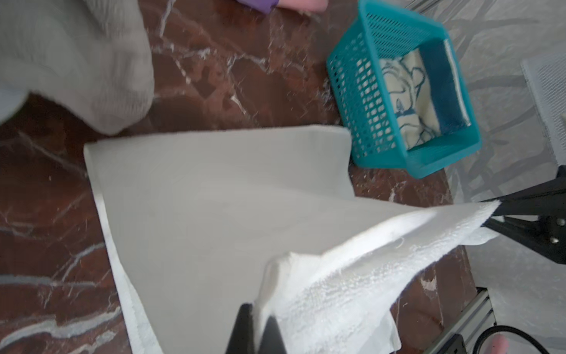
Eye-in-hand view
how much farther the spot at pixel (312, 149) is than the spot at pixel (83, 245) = 7.9 in.
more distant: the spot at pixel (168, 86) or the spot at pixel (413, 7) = The spot at pixel (413, 7).
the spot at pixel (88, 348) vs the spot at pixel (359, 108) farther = The spot at pixel (359, 108).
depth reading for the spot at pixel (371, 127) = 16.5 in.
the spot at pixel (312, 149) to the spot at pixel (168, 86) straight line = 8.8 in.
